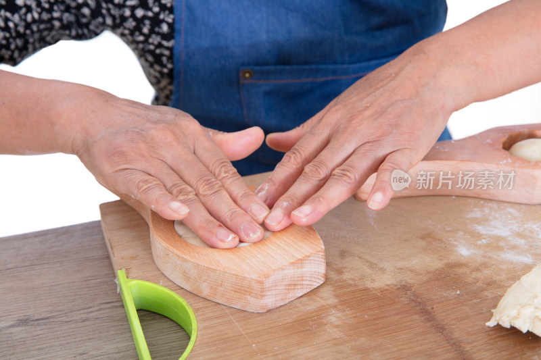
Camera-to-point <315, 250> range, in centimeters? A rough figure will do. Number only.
48

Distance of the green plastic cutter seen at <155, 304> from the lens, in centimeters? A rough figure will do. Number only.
49

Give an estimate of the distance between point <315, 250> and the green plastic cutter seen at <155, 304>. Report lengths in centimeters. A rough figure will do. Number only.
11

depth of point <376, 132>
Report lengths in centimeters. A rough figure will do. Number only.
53

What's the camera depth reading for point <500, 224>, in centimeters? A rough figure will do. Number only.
54

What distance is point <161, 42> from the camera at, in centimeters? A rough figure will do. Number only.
64

